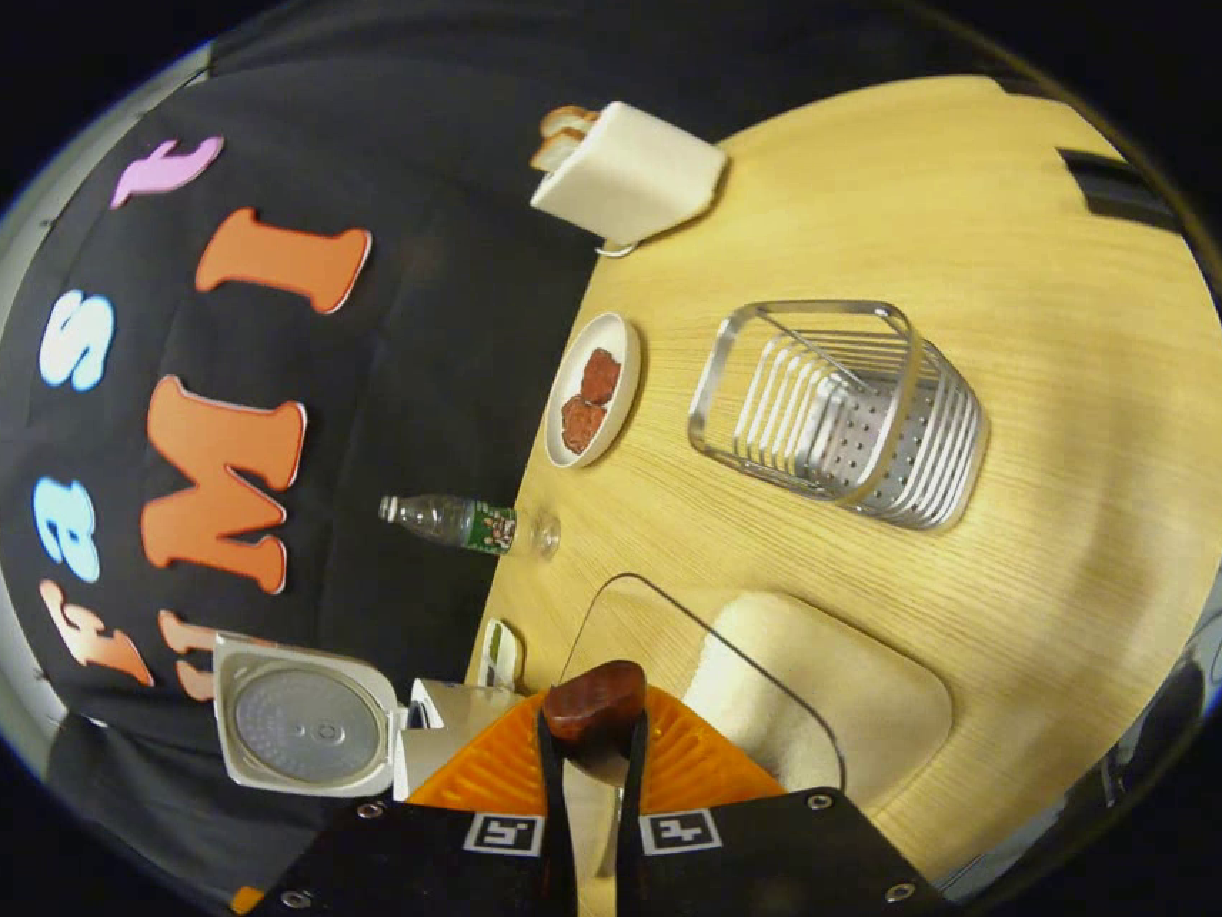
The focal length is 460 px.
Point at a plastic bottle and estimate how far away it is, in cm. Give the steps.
Pixel: (473, 524)
Edge pixels: (381, 507), (558, 540)
Span in pixels = √((558 - 381)² + (540 - 507)²) = 180 px
Physical span ≈ 21.8 cm
Depth = focal length · physical span / span in pixels = 460 · 21.8 / 180 = 55.7 cm
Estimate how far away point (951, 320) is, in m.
0.17
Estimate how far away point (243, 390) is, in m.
0.55
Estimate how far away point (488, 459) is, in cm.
73.7
